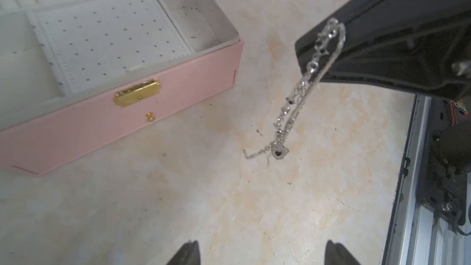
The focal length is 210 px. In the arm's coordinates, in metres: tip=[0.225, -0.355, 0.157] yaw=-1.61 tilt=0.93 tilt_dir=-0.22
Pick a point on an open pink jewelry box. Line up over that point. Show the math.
Open pink jewelry box: at (81, 129)
Going straight down, the gripper lands at: (222, 240)
Offset right in the image ~ -0.129 m
Offset up in the image ~ 0.080 m
Image right, in the arm's axes = (cos(yaw), sin(yaw)) = (cos(-1.61), sin(-1.61)) = (-0.039, -0.999)
Image up, in the arm's axes = (-sin(yaw), cos(yaw)) = (0.999, -0.039)
Move = offset right * image right + offset up * image up = -0.129 * (-0.039, -0.999) + 0.080 * (0.999, -0.039) = (0.085, 0.126) m
Goal = tip + move = (0.225, -0.355) + (0.085, 0.126) = (0.310, -0.229) m
Length of the move = sqrt(0.085**2 + 0.126**2) = 0.152 m
Lined up to begin with (within 0.02 m)? 0.152 >= 0.02, so no
